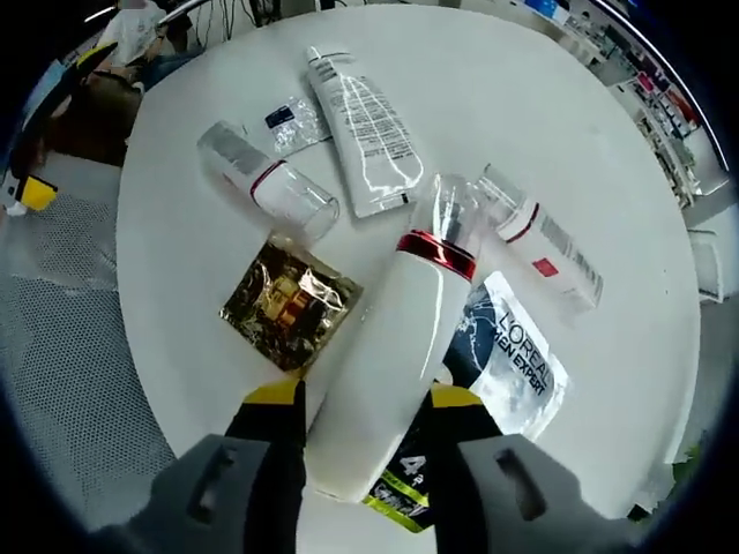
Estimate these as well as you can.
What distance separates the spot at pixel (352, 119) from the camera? I'd estimate 5.4 in.
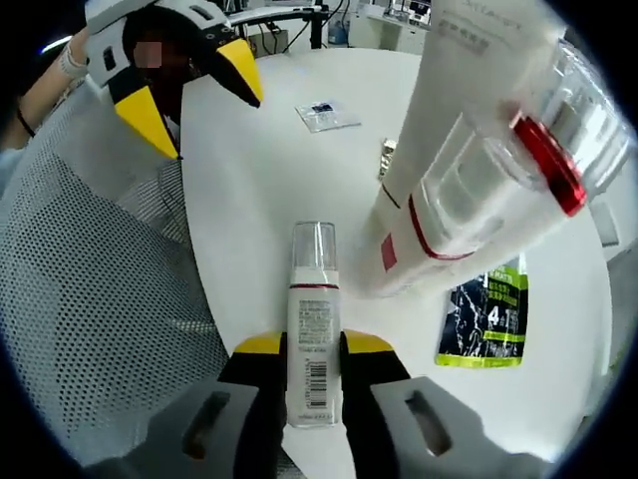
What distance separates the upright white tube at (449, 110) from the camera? I'd estimate 2.4 in.
